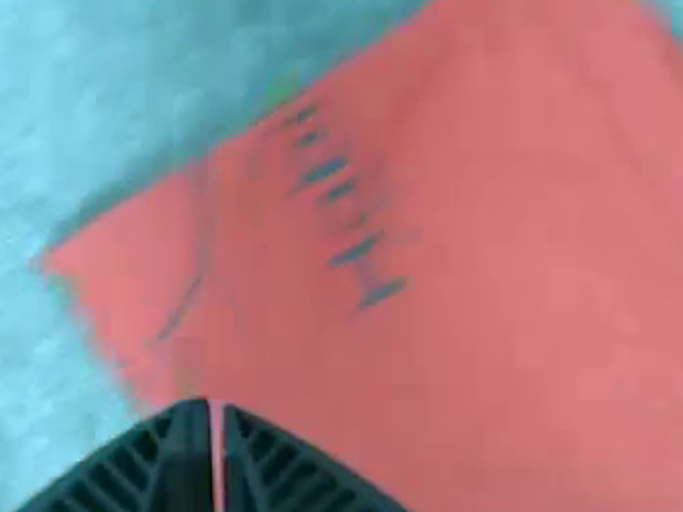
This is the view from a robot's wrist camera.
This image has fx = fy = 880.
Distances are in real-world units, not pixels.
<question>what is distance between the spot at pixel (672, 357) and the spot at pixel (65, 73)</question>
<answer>~18.7 centimeters</answer>
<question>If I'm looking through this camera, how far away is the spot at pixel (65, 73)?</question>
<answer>~25.4 centimeters</answer>
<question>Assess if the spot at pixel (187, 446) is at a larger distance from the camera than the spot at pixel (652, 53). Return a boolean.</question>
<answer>False</answer>
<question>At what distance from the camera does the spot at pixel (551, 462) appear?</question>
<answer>~24.2 centimeters</answer>
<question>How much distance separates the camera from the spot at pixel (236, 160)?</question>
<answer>~25.3 centimeters</answer>
